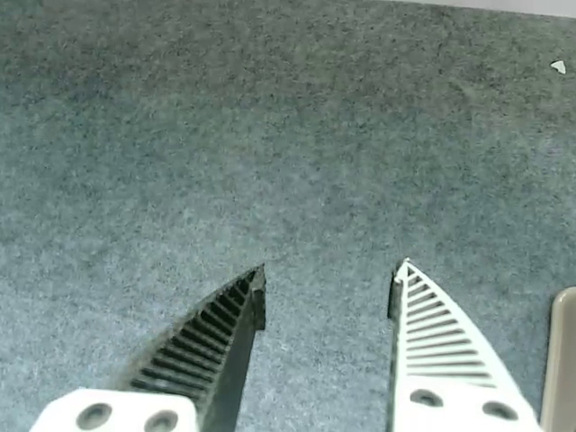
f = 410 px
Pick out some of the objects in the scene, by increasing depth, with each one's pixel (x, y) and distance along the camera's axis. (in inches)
1. beige plastic tray: [558, 414], 9.4 in
2. small white scrap: [559, 66], 12.3 in

